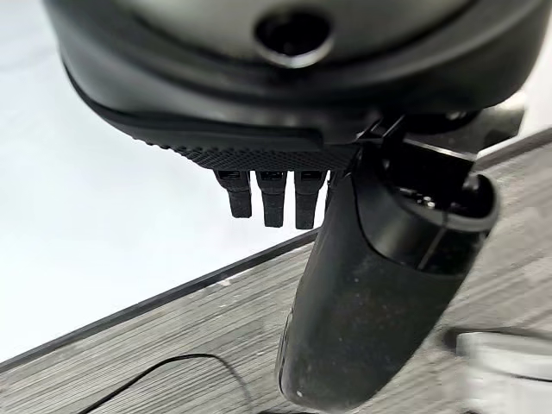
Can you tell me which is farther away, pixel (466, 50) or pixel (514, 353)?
Pixel (514, 353).
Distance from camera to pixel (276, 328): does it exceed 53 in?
No.
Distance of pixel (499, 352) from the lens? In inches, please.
Approx. 20.0 in.
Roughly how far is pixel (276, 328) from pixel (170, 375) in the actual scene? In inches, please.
Approx. 10.1 in.
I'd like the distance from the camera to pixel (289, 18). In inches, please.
Approx. 1.6 in.
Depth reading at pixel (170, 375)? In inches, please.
Approx. 22.5 in.
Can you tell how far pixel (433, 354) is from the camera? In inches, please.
Approx. 20.7 in.
